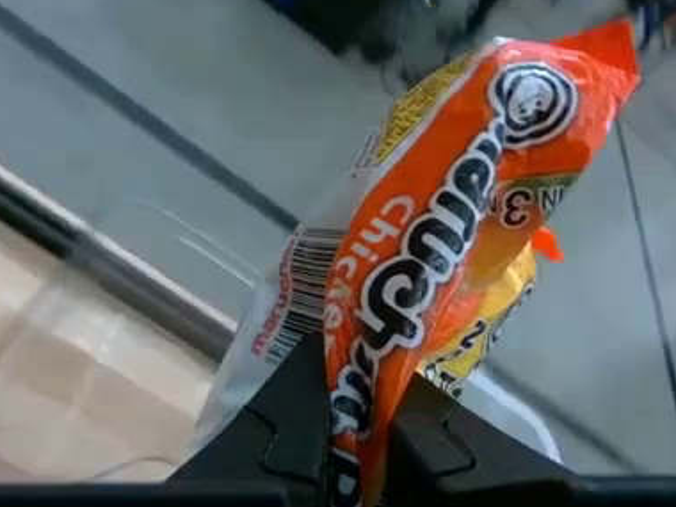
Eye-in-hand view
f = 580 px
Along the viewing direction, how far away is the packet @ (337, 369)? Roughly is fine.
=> Maybe 9 centimeters.
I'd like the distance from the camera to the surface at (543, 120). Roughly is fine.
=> Around 10 centimeters.
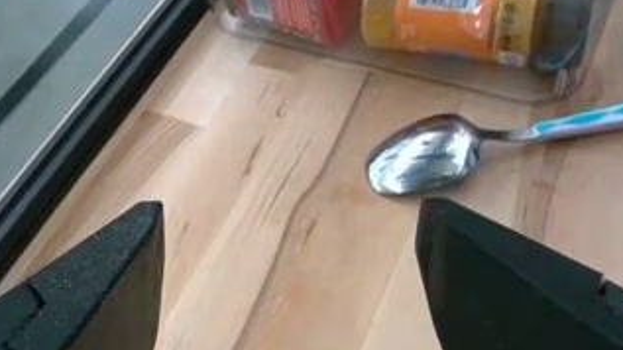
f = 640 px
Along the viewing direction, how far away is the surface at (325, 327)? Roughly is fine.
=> Maybe 29 centimeters.
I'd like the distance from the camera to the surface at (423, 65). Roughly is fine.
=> Around 36 centimeters.
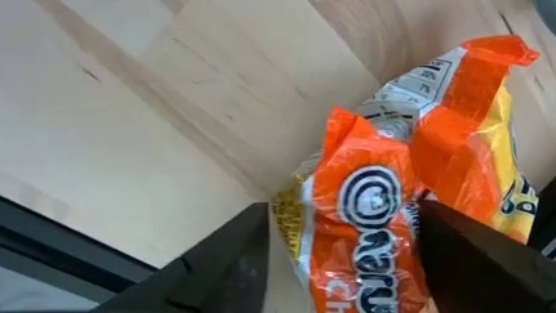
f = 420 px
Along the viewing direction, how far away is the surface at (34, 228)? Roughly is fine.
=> Maybe 13 centimeters.
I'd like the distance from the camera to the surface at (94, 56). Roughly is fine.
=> Around 11 centimeters.
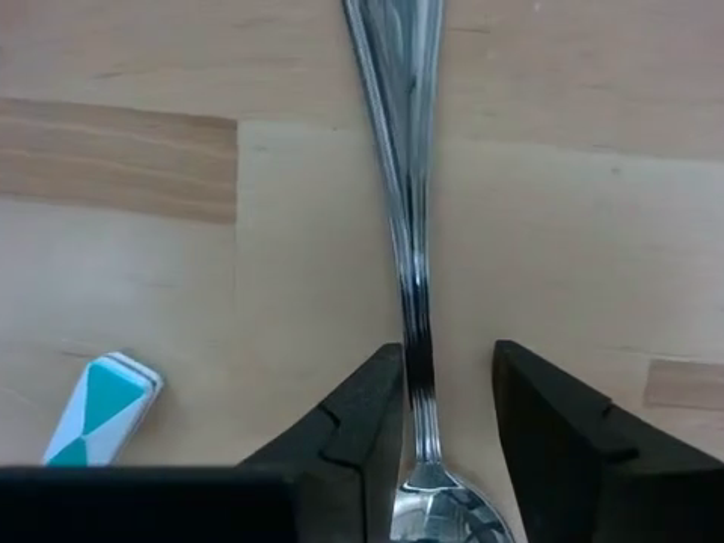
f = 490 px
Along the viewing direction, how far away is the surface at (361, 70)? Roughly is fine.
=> Maybe 10 centimeters.
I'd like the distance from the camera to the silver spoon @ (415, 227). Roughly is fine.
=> Around 11 centimeters.
